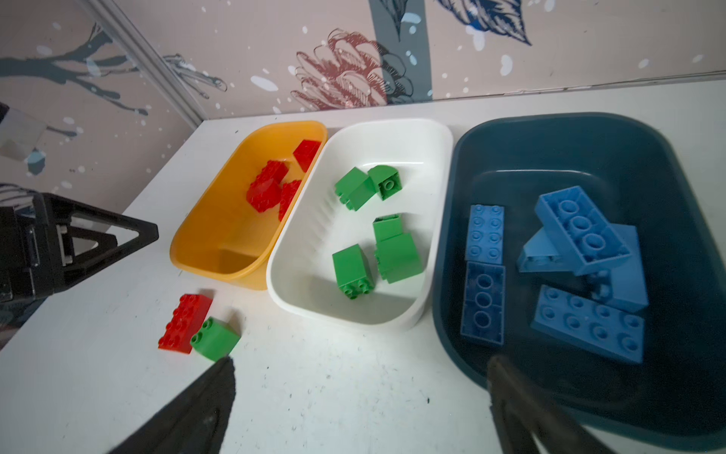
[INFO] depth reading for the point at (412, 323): 0.23 m
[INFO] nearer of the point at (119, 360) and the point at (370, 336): The point at (370, 336)
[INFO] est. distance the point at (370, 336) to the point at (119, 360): 0.34 m
